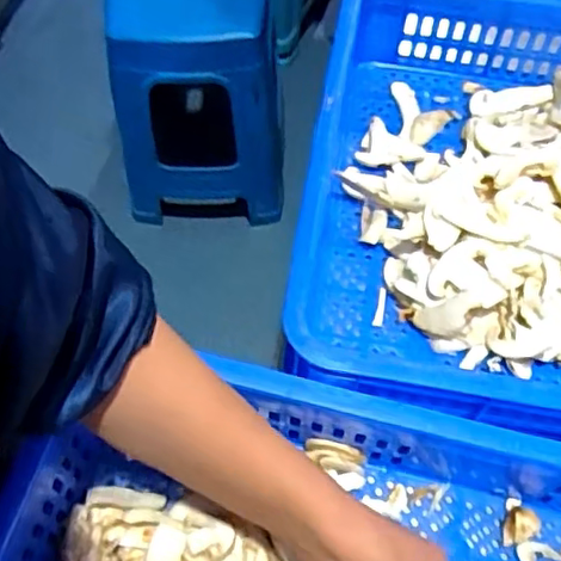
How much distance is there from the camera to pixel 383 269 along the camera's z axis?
0.623 m

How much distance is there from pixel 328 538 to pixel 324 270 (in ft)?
0.940

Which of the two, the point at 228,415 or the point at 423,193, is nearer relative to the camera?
the point at 228,415

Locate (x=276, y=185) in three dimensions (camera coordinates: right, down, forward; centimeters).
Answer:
(-0.8, -18.5, 139.9)

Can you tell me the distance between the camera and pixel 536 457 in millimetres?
454

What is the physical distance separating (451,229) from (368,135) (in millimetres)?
146

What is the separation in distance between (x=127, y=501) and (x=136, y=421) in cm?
14.0

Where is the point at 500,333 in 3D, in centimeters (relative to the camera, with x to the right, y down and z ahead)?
(18.2, 4.4, 58.1)

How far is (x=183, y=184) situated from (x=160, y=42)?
0.310m

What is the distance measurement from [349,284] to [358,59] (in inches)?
10.46

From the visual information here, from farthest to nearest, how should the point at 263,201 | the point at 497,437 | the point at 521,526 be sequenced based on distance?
1. the point at 263,201
2. the point at 521,526
3. the point at 497,437

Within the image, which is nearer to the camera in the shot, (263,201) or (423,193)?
(423,193)

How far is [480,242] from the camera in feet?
1.922

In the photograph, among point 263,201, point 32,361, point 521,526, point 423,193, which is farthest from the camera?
point 263,201

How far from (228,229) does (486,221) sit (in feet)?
3.195

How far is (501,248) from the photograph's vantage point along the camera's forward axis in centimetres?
58.4

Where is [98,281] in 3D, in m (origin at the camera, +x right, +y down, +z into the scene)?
(-0.093, 0.001, 0.362)

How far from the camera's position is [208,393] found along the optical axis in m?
0.396

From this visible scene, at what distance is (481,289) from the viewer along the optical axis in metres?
0.570

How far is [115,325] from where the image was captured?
0.376 meters

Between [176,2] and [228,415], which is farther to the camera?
[176,2]

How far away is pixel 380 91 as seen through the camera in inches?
28.70

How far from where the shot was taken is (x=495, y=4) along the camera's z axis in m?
0.669
